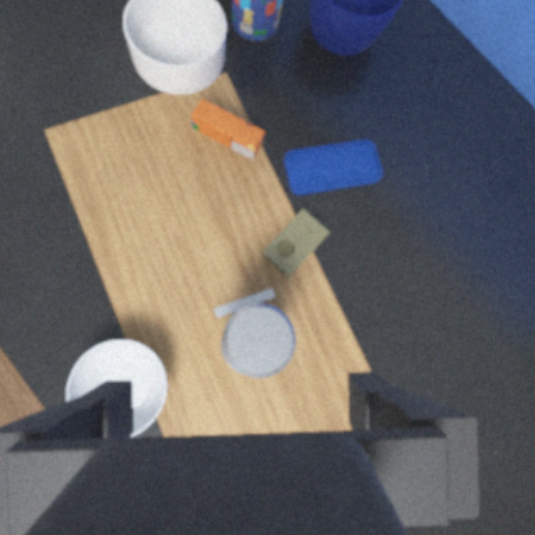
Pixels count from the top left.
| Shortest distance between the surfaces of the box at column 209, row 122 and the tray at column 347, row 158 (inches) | 1.3 inches |
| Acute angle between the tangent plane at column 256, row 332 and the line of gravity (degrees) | 90° |
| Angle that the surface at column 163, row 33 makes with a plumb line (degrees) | 90° |
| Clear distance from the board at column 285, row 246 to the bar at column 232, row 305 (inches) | 0.9 inches |
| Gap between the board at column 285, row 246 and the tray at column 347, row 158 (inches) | 0.9 inches |
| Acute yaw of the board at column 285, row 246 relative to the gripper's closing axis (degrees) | 47° |
